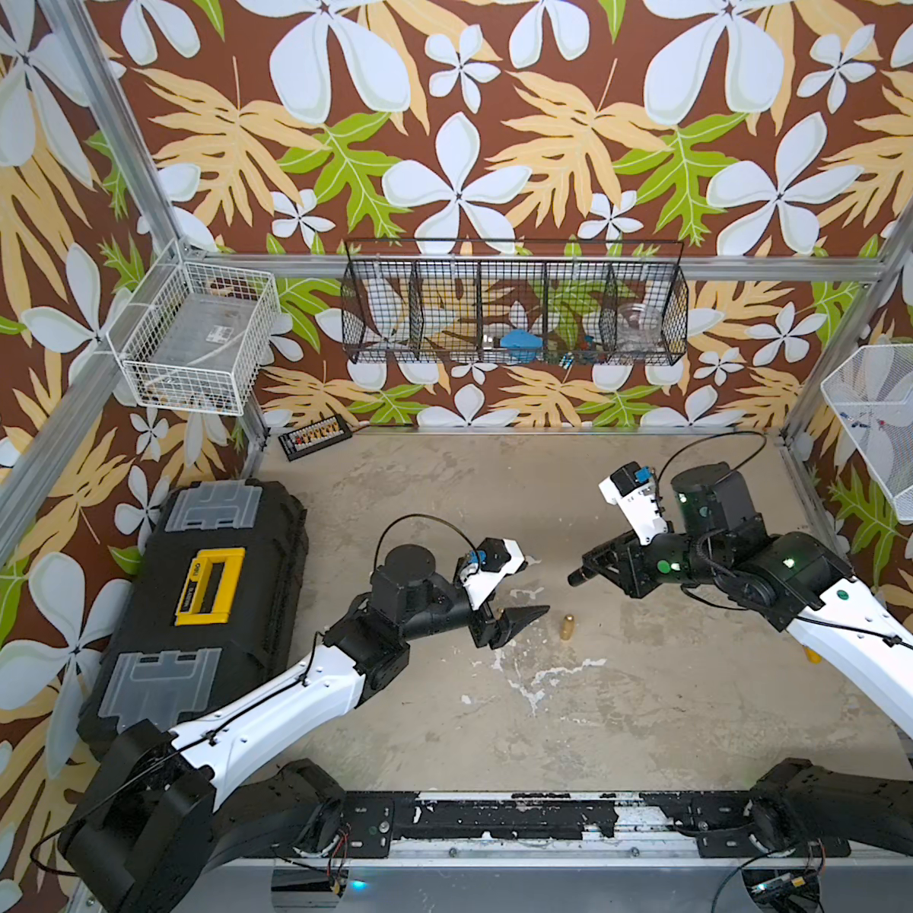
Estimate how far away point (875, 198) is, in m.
0.878
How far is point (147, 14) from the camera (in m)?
0.704
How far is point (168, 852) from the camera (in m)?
0.400
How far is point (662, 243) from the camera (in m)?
0.932
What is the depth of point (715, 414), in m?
1.238
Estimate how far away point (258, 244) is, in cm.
93.6
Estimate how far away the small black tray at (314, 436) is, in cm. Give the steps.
Real span ≈ 14.2 cm
Edges: (282, 448), (346, 424)
Span in the image = √((346 − 282)² + (448 − 424)²) = 68 px
Focal length ≈ 560 px
Distance = focal length × real span ÷ span in the image = 560 × 14.2 ÷ 68 = 116.9 cm
